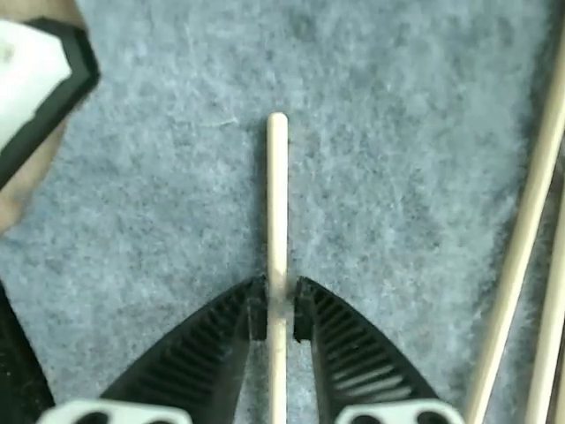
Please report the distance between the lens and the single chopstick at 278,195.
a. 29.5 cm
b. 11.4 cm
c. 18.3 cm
b
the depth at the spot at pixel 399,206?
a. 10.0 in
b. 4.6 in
b
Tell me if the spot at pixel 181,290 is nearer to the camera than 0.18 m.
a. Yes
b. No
a
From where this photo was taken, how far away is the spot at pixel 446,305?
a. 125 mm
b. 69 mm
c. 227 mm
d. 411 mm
a
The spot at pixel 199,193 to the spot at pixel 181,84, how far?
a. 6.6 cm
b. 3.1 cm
b
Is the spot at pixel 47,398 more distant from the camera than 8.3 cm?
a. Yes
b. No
a
